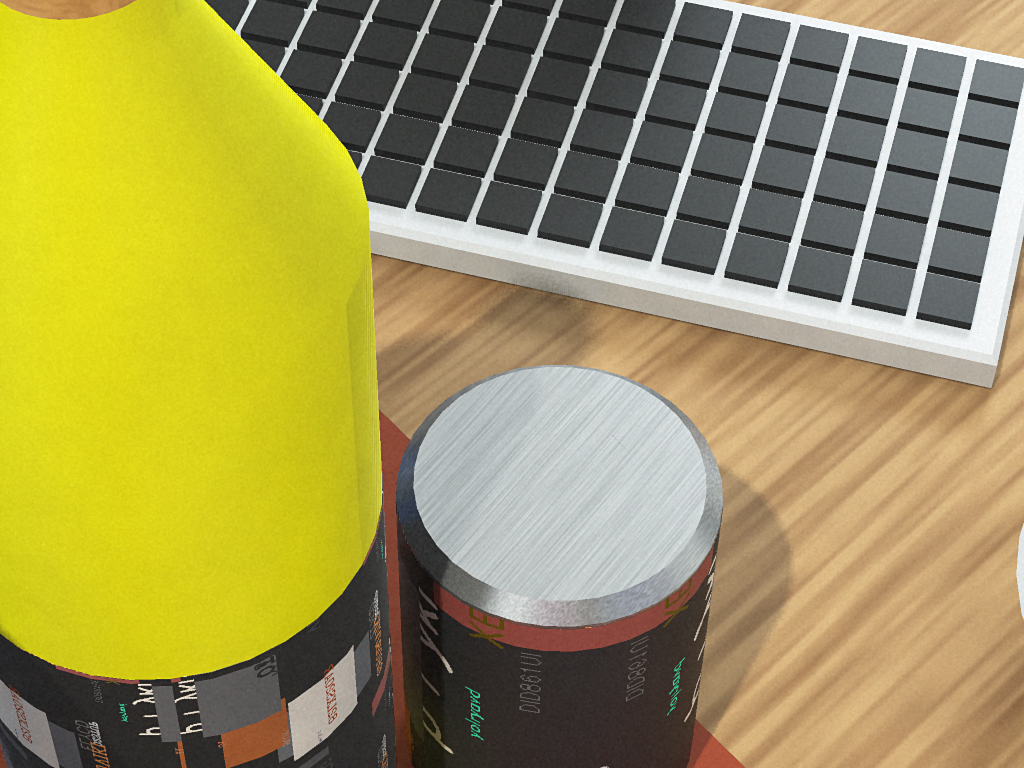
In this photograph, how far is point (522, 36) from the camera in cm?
77.9

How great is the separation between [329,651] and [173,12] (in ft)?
0.49

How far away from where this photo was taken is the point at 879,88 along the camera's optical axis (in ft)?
2.51

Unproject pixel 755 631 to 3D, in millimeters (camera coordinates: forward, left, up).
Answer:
(656, -65, -67)

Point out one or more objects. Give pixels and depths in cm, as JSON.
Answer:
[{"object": "can", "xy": [555, 574], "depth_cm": 53.3}]

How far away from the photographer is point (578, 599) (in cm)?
52.9

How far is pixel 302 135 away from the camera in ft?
1.37

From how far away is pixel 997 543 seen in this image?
67.6 cm

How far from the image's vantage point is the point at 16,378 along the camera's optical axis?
40.0 cm

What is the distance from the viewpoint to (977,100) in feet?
2.52

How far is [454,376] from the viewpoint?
2.334ft

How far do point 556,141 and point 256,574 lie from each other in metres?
0.33

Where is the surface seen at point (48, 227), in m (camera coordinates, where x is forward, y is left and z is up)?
(0.389, 0.074, 0.025)

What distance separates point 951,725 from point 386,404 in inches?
7.28

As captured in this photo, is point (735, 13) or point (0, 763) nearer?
point (0, 763)

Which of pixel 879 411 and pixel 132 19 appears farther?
pixel 879 411

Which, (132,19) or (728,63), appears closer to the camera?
(132,19)

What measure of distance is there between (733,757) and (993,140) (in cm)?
22.9
